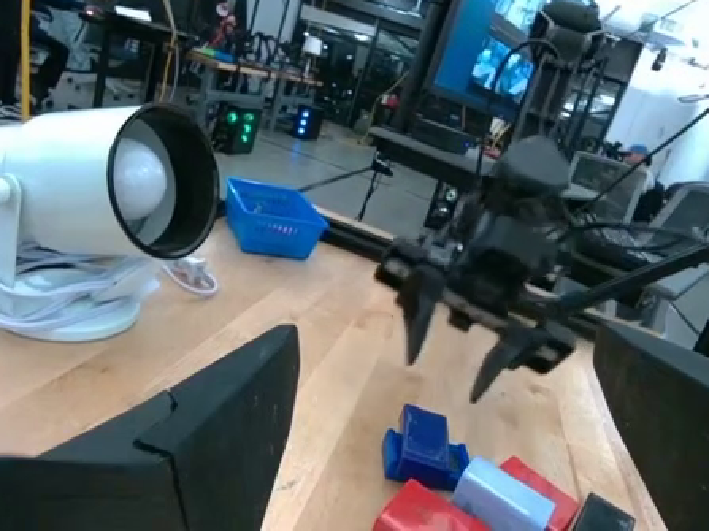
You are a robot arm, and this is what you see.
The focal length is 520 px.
1. Based on this camera view, which vertical direction (down or up) increases the gripper's clearance from the blue block at pixel (x=430, y=460)?
Up.
2. Straight-line from the fingertips, is the red cube at pixel (x=416, y=504) further than 0.1 m away?
Yes.
